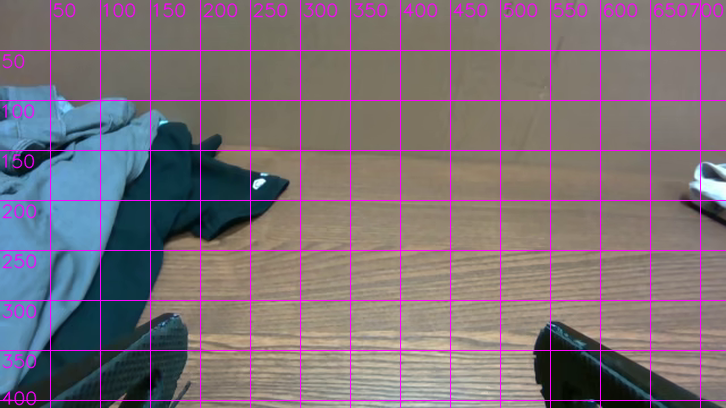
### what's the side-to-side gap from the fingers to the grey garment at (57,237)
Roughly 0.250 m left.

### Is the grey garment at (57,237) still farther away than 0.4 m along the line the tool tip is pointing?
no

